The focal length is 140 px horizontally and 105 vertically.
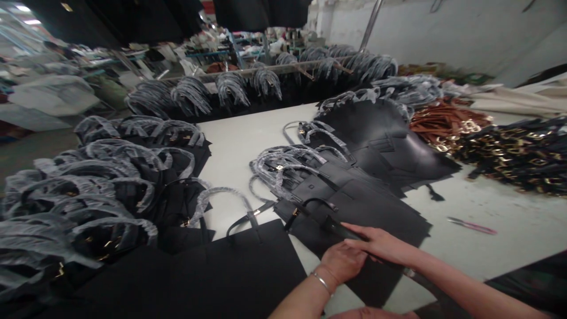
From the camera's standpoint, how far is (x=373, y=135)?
599 millimetres

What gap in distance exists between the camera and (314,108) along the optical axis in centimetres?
95.2

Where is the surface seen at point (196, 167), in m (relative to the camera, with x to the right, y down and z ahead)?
(-0.416, 0.036, 0.659)

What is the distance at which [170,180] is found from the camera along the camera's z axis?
21.22 inches

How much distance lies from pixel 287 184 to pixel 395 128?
550mm

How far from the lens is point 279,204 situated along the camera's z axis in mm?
499

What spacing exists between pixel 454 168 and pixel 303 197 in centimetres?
65.6

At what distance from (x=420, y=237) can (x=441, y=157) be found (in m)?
0.465

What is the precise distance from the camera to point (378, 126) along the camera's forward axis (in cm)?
60.3

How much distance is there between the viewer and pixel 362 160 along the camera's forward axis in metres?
0.574

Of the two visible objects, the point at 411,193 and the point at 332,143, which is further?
the point at 332,143

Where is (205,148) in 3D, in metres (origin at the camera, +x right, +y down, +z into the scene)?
(-0.429, -0.091, 0.749)

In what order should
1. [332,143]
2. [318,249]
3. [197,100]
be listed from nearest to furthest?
[318,249] → [332,143] → [197,100]

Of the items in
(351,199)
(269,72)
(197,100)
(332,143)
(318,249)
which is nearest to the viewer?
(318,249)

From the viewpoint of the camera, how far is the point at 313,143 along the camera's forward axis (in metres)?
0.712

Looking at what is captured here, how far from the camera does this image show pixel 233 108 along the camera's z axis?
1077 millimetres

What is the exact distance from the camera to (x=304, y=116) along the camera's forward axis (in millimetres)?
876

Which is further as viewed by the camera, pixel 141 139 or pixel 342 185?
pixel 141 139

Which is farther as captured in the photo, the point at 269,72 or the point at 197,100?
the point at 269,72

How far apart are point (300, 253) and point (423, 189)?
51.9cm

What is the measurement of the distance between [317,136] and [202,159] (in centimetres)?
60.7

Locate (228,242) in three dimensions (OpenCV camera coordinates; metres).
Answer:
(-0.174, 0.333, 0.428)

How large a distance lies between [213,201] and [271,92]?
1.239 meters
